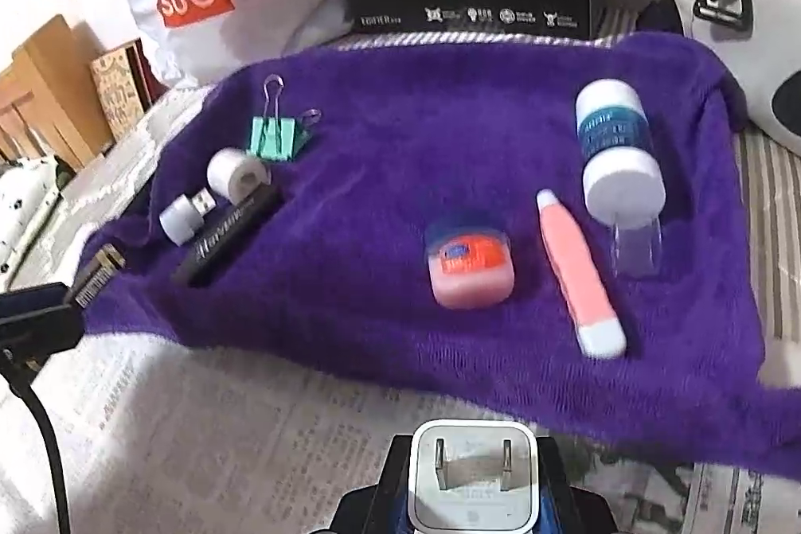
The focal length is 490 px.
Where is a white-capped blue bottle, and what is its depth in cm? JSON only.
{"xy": [616, 156], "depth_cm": 19.1}
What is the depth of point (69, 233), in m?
0.313
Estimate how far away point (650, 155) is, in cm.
19.4
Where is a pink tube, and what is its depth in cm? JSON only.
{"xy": [580, 271], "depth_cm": 19.1}
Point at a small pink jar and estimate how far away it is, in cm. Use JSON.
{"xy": [470, 265], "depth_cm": 19.0}
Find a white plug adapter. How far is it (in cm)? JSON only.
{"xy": [473, 486], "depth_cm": 9.9}
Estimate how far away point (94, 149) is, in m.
0.667
